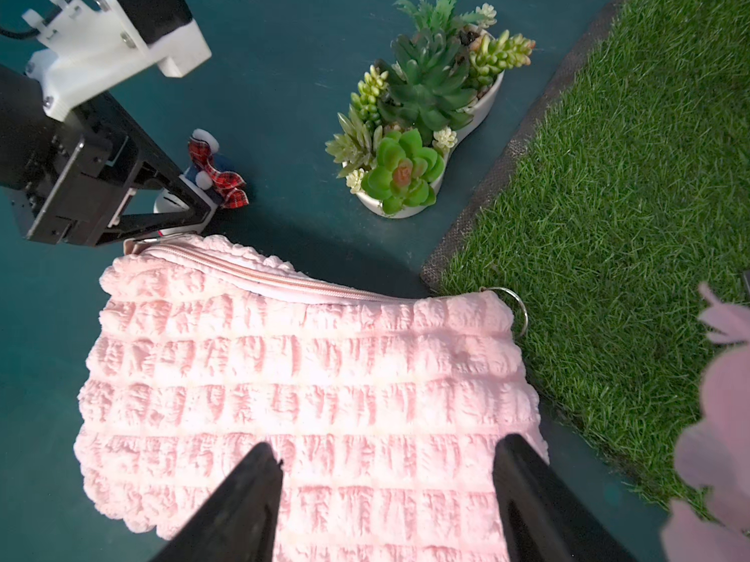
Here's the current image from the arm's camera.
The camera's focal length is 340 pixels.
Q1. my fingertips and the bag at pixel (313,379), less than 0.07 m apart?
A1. no

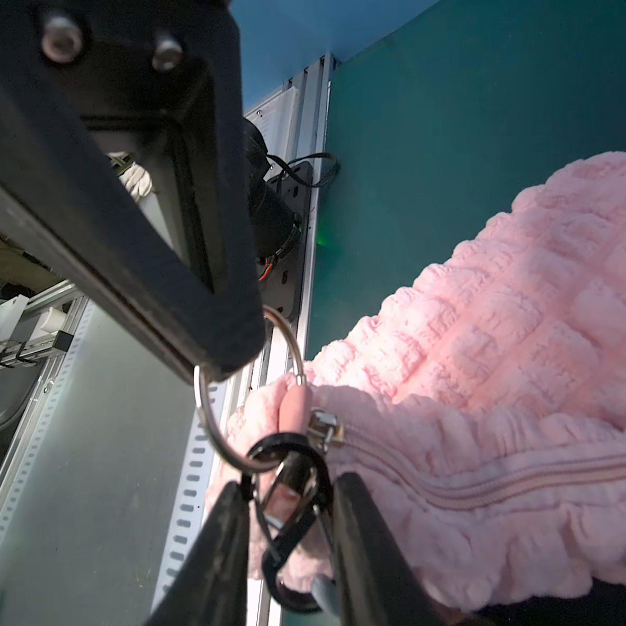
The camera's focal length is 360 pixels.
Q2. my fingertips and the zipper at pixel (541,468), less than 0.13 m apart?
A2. yes

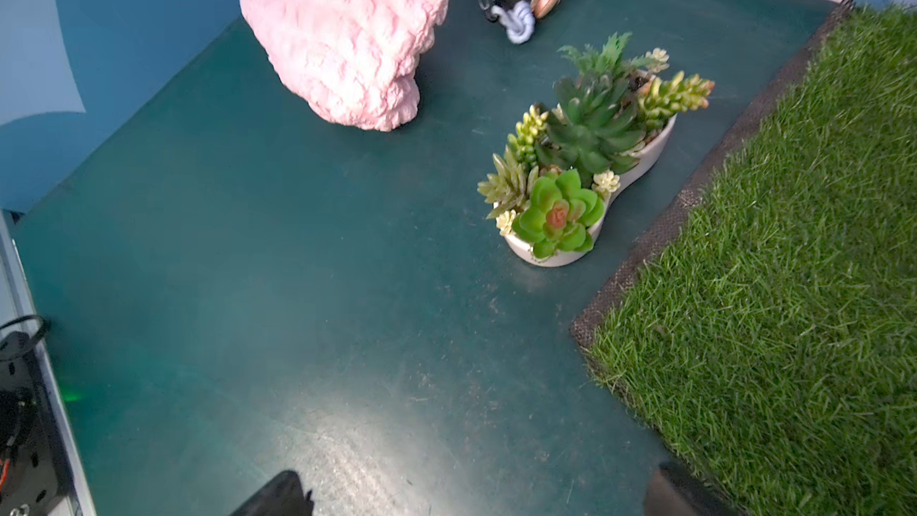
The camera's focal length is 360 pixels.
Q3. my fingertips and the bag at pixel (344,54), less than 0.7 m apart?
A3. yes

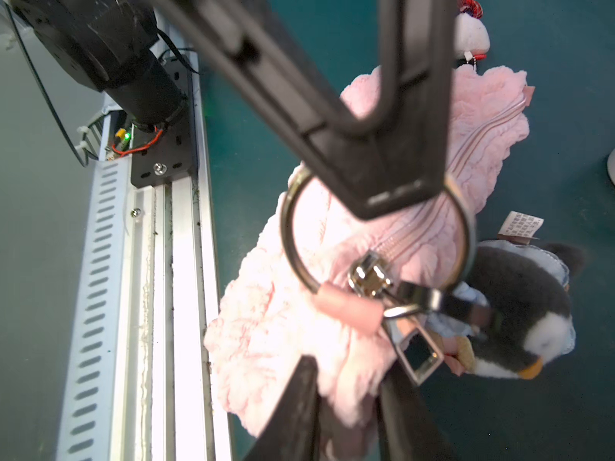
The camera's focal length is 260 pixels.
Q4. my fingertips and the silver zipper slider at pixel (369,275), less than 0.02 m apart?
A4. no

